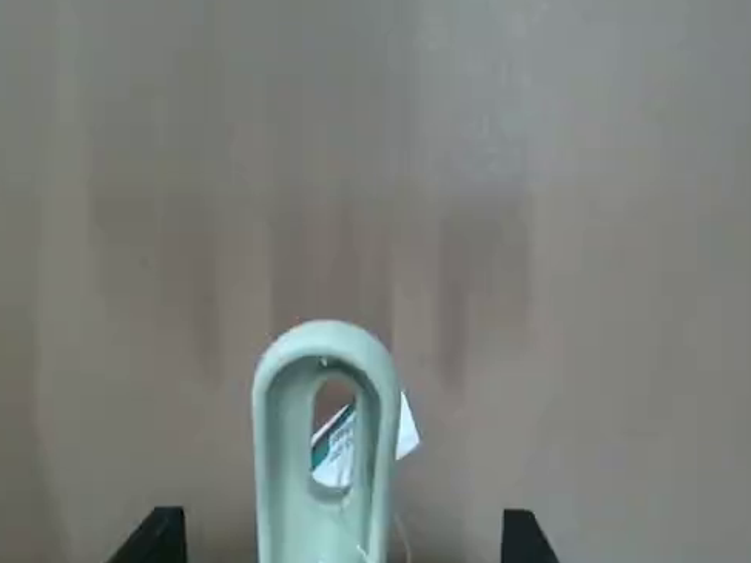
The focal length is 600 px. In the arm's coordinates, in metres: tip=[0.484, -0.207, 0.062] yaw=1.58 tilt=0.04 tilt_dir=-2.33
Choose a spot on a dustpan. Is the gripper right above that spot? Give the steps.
Dustpan: pixel (319, 539)
Spot straight below the gripper: (347, 523)
Error right in the picture ≈ -0.007 m
Error up in the picture ≈ -0.003 m
Picture right, in the arm's axes = (cos(yaw), sin(yaw)) = (cos(1.58), sin(1.58)) = (-0.009, 1.000)
Picture up, in the arm's axes = (-sin(yaw), cos(yaw)) = (-1.000, -0.009)
Move = error right · picture right + error up · picture up = -0.007 · (-0.009, 1.000) + (-0.003) · (-1.000, -0.009) = (0.003, -0.007) m
Target = tip + move = (0.484, -0.207) + (0.003, -0.007) = (0.487, -0.214) m
Distance to move = √(0.003² + (-0.007)²) = 0.008 m
Lined up (within 0.02 m)? 0.008 < 0.02, so yes
